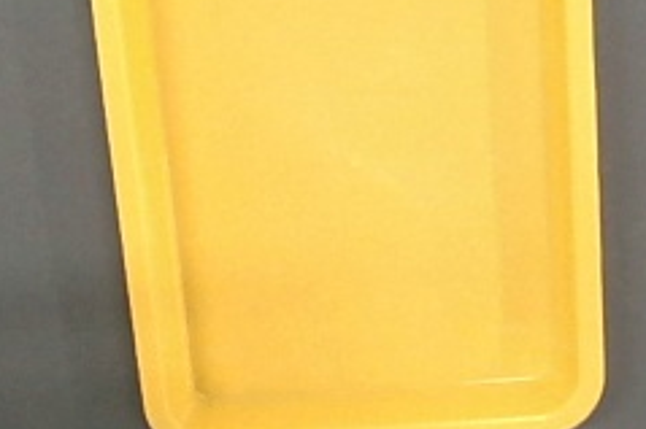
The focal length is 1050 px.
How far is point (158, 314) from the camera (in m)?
0.598
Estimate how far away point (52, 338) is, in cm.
62.8
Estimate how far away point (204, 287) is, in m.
0.616
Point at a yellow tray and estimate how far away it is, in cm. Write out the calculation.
Location: (344, 47)
Edge pixels: (115, 172), (595, 135)
Span in the image = sqrt((595 - 115)^2 + (172 - 135)^2) = 481 px
Real span: about 26.4 cm
Distance = focal length * real span / span in the image = 1050 * 26.4 / 481 = 57.6 cm
